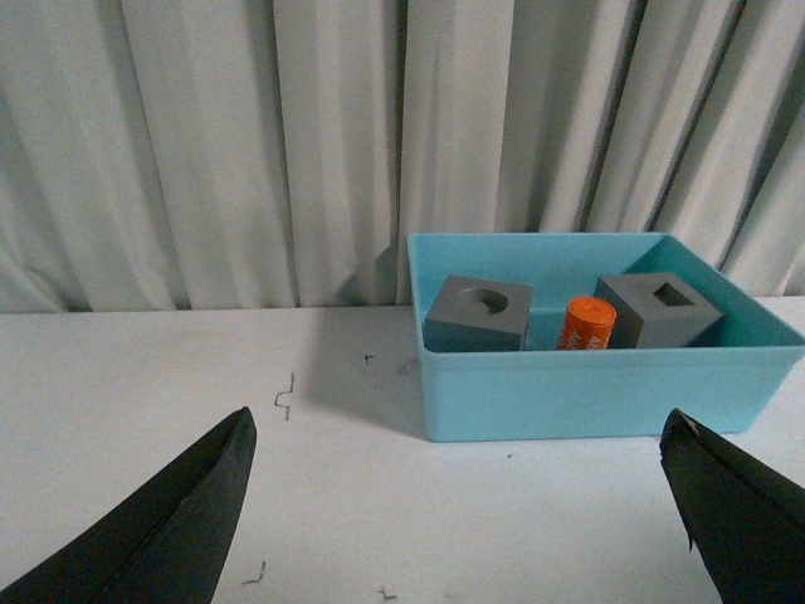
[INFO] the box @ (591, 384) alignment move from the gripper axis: Right by 14.4 centimeters, down by 18.4 centimeters.
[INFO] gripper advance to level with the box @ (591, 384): 24.1 centimeters.
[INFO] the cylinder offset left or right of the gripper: Right by 15.6 centimeters.
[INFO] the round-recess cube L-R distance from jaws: Right by 6.2 centimeters.
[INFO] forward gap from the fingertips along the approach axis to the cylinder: 30.1 centimeters.
